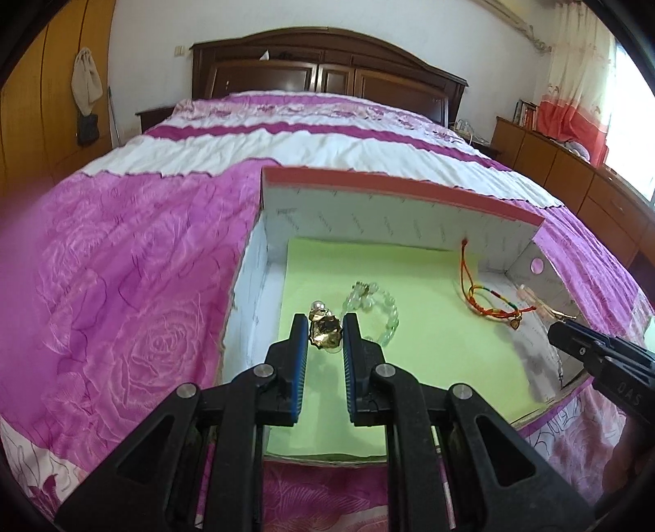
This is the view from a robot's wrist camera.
<question>please estimate depth for the spot at (450, 159)</question>
<answer>0.646 m</answer>
<question>From where the camera stands, is the crumpled gold ornament at (326, 333) or the open cardboard box at (409, 204) closer?</question>
<answer>the crumpled gold ornament</answer>
<question>Please compare the light green sheet at (430, 347) and the spot at (407, 90) and say which is nearer to the camera.</question>
<answer>the light green sheet at (430, 347)</answer>
<question>How far from the camera would you say the spot at (363, 175) is?</question>
<answer>0.168 m</answer>
<question>Tell me the distance from the viewpoint to the spot at (402, 382).</question>
<answer>0.065 m</answer>
<question>How far from the camera would you say the spot at (184, 228) is?</question>
<answer>0.219 m</answer>
<question>Depth to the spot at (368, 146), please.</question>
<answer>0.555 m</answer>
